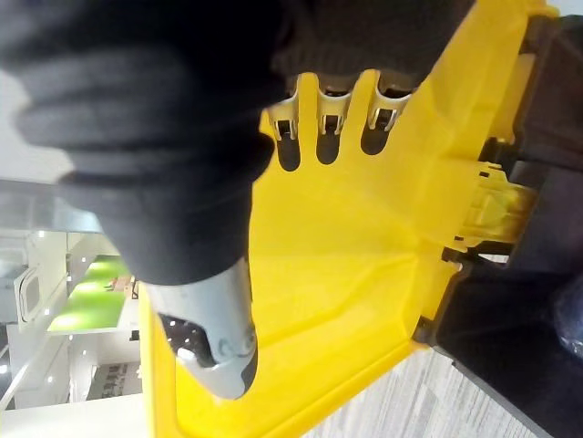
<question>If I'm looking through this camera, how far away is the large trash can at (556,118)? Tell me briefly.</question>
<answer>Looks like 0.139 metres.</answer>
<question>Is the surface at (109,139) farther from the camera than the surface at (578,180), or is it the other way around? Answer in a sentence.</question>
<answer>The surface at (578,180) lies farther out.</answer>
<question>Can you tell how far the surface at (543,229) is from the camera? Tell me briefly.</question>
<answer>Looks like 0.162 metres.</answer>
<question>The surface at (454,151) is less than 0.31 metres from camera, true? Reply YES or NO.</question>
<answer>YES</answer>
<question>Which one's nearer, the surface at (446,56) or the surface at (122,105)? Answer in a sentence.</question>
<answer>It's the surface at (122,105).</answer>
<question>depth of the surface at (250,159)
Answer in a sentence.</question>
<answer>That's 0.055 metres.</answer>
<question>In three-dimensional space, how far apart are the large trash can at (556,118) and the surface at (543,229)? Tell me briefly.</question>
<answer>About 0.063 metres.</answer>
